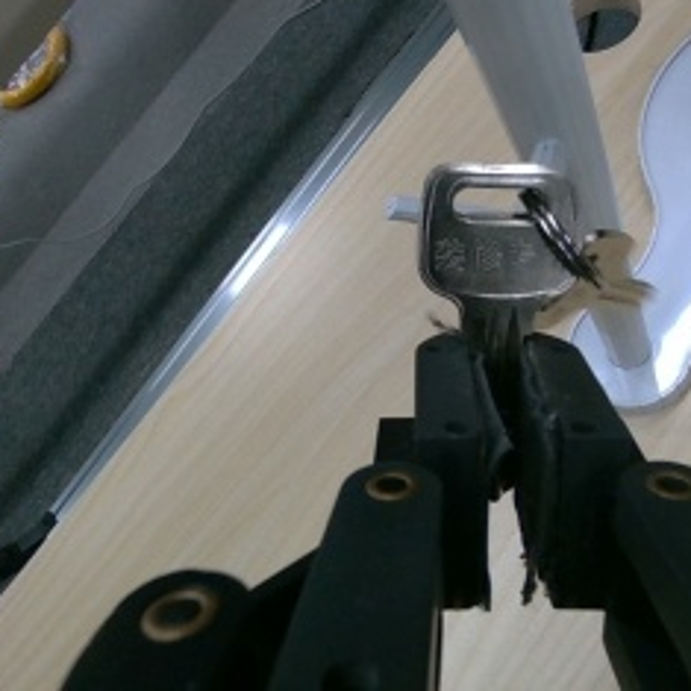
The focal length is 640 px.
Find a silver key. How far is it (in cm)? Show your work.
Position in the image: (489, 269)
Opposite edges: (498, 166), (498, 371)
Size in the image = 371 − 166 = 205 px
True size ≈ 3.8 cm
Depth = focal length × true size ÷ size in the image = 640 × 3.8 ÷ 205 = 11.9 cm
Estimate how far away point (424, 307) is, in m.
0.367
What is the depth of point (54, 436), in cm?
135.8
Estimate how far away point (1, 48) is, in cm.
126.8
